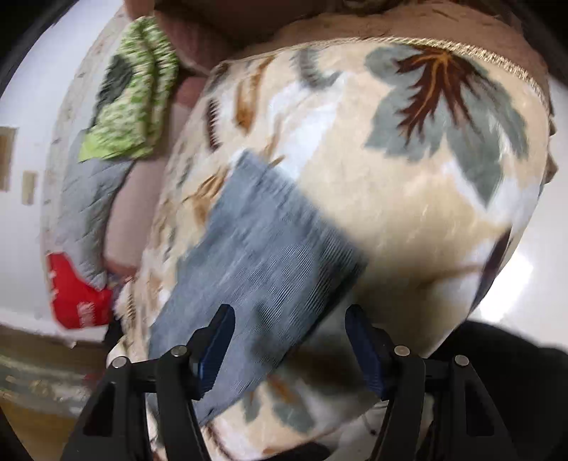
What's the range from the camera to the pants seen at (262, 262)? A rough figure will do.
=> About 178 mm.
